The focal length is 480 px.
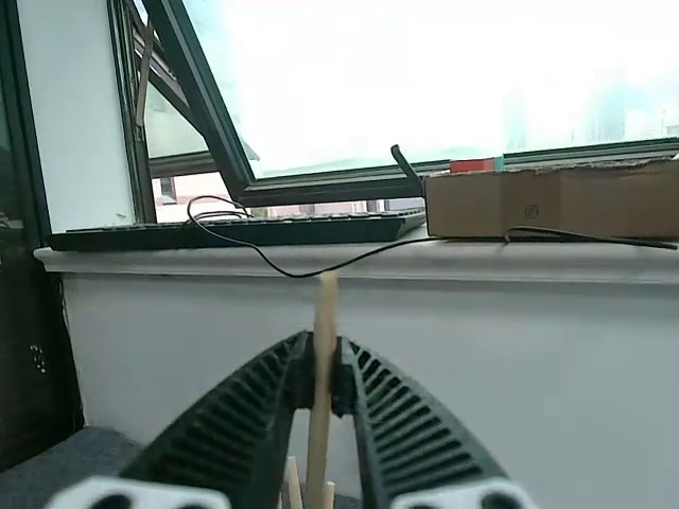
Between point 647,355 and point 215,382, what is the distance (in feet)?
1.422

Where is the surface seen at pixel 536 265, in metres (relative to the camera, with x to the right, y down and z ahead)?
(0.135, 0.008, 0.350)

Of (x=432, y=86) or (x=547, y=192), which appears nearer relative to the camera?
(x=547, y=192)

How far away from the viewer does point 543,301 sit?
387 millimetres

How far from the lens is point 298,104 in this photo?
0.831m

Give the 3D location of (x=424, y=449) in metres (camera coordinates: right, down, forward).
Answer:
(0.013, 0.035, 0.088)

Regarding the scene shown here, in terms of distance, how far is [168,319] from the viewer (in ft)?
1.890

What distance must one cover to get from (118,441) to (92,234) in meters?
0.281

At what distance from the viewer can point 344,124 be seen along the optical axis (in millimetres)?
816

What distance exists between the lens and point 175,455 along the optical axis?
0.084 m

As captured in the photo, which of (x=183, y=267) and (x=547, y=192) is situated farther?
(x=183, y=267)

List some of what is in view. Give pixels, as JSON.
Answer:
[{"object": "single chopstick", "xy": [326, 308]}]

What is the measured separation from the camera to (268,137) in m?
0.892

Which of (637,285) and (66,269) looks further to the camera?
(66,269)

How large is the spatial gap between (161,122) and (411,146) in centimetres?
67.7

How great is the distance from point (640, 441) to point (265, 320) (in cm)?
35.3

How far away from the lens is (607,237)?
33.0cm

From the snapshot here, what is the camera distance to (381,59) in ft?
2.410
